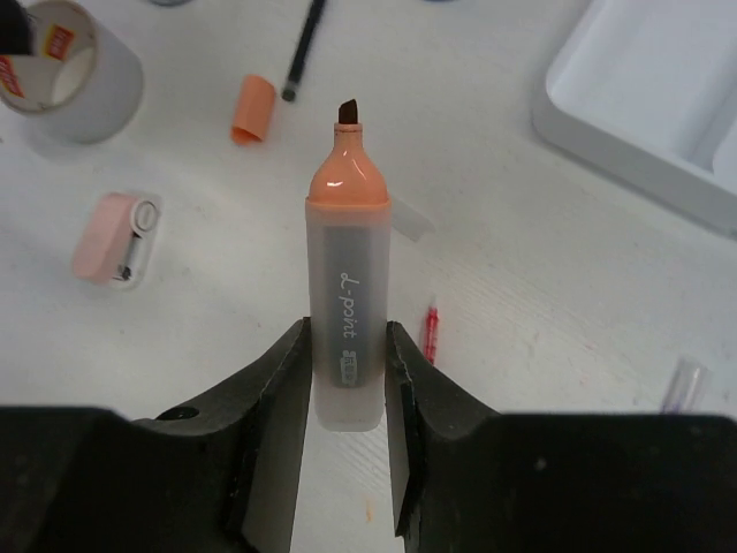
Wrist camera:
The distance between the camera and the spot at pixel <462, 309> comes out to 0.28 m.
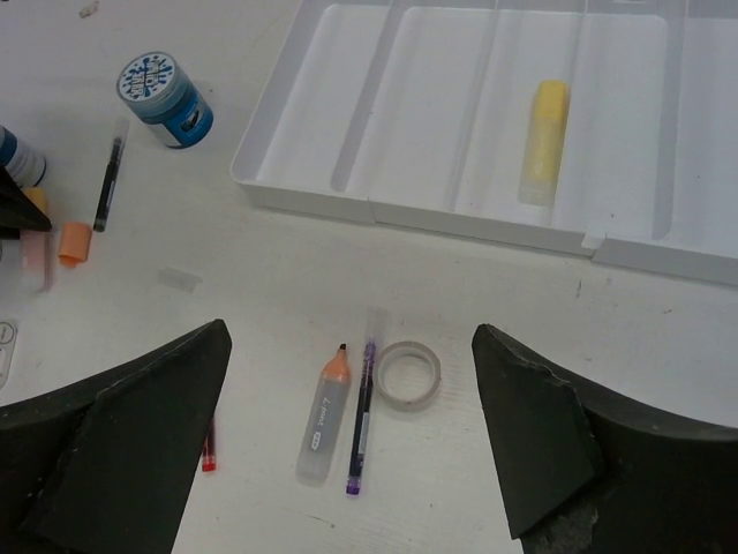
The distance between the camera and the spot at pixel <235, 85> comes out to 0.50 m.
